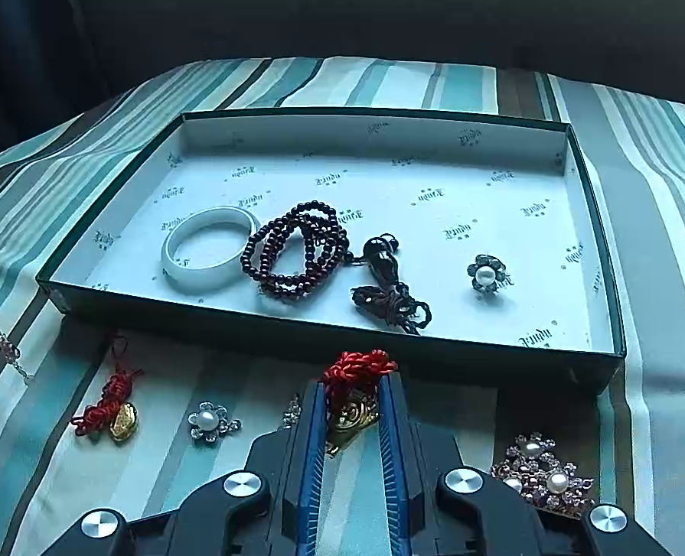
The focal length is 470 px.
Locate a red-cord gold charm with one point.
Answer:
(355, 403)

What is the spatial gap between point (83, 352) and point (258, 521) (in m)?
0.231

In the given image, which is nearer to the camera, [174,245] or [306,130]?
[174,245]

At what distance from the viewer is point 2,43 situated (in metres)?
0.623

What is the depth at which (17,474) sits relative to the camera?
19.7 cm

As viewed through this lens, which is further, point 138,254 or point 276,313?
point 138,254

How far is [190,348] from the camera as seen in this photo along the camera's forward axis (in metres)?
0.249

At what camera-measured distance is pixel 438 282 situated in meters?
0.263

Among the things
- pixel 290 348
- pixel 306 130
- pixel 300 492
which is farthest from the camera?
pixel 306 130

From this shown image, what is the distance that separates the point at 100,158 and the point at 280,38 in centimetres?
50.4

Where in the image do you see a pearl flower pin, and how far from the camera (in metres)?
(210, 421), 0.210 metres

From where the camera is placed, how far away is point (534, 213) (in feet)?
0.968

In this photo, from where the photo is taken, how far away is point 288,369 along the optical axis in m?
0.233

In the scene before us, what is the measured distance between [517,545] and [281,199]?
29.9cm

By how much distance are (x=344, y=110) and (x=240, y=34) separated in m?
0.590

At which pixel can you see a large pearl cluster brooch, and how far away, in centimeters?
[542, 471], 17.1 centimeters

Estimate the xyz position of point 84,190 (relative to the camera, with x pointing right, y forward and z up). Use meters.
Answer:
(-0.242, 0.387, 0.081)

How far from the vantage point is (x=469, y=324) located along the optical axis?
0.786ft

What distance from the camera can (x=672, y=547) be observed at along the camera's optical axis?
0.140 meters

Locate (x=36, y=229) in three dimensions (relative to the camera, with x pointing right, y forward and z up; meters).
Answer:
(-0.275, 0.355, 0.044)
